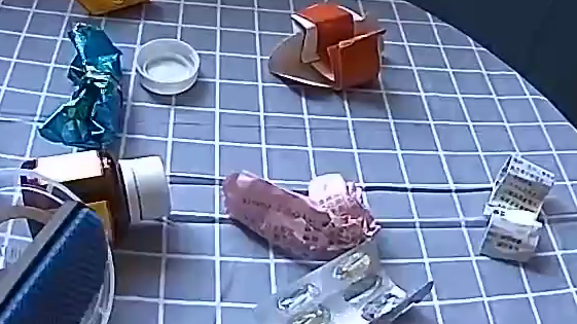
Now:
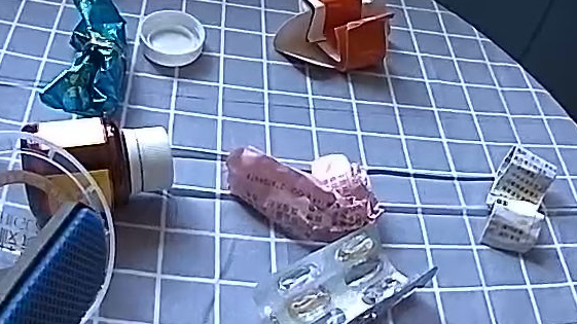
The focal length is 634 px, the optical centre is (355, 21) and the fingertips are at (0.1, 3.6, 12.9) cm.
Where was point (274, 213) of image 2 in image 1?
[271, 235]
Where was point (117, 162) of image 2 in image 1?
[115, 192]
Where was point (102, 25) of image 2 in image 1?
[97, 58]
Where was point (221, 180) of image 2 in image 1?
[219, 204]
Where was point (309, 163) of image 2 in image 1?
[305, 183]
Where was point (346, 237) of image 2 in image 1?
[343, 255]
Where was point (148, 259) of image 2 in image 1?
[150, 285]
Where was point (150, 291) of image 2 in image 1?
[153, 316]
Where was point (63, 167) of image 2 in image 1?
[62, 201]
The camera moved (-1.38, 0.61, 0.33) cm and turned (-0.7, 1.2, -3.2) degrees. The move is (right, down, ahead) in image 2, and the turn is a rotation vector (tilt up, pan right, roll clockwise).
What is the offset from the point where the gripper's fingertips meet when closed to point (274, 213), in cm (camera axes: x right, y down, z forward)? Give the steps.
Same point in image 1: (271, 235)
Lens distortion: small
With the camera's turn undone = (271, 235) rotated by (0.7, -1.2, 3.2) degrees = (246, 222)
Parallax in x = 246 − 274 = -28 px
Pixels from centre = 246 − 355 = -109 px
Depth = (focal length × move right − pixels from centre × move ahead) / parallax = (634 × (-1.38) − (-109) × 0.33) / (-28) = (-874.92 − (-35.97)) / (-28) = -838.95 / (-28) = 30.0 cm
Right of the camera ≈ -4.0 cm
Down from the camera ≈ 9.4 cm
From the fingertips = (right, down, depth) − fingertips = (-4.0, 9.4, 30.0) − (0.1, 3.6, 12.9) = (-4.1, 5.8, 17.1) cm
Would closing now pinch that exact spot? no
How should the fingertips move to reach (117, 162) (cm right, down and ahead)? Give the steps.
Same point in image 1: (115, 192)
Lens distortion: too large to triangulate
Depth ≈ 26.0 cm
Right of the camera ≈ -10.5 cm
Down from the camera ≈ 6.2 cm
From the fingertips = (right, down, depth) − fingertips = (-10.5, 6.2, 26.0) − (0.1, 3.6, 12.9) = (-10.6, 2.6, 13.1) cm
Would closing now pinch that exact spot? no
